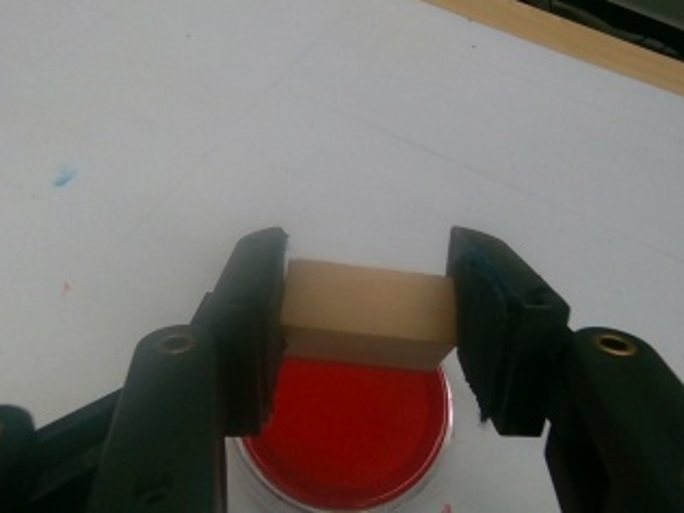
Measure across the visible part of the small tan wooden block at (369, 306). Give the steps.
Physical size ~ 1.9 cm
Opposite edges: (364, 362), (374, 269)
Size in the image = sqrt((374 - 364)**2 + (362 - 269)**2) = 94 px
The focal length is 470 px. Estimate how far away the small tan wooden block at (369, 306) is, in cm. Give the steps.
Distance = focal length * physical size / size in the image = 470 * 1.9 / 94 = 9.5 cm
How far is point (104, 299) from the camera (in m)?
0.189
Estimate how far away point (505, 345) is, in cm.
7.5
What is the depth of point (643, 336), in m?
0.213
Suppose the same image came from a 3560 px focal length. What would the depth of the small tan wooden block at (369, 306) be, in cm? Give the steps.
Distance = focal length * physical size / size in the image = 3560 * 1.9 / 94 = 72.0 cm
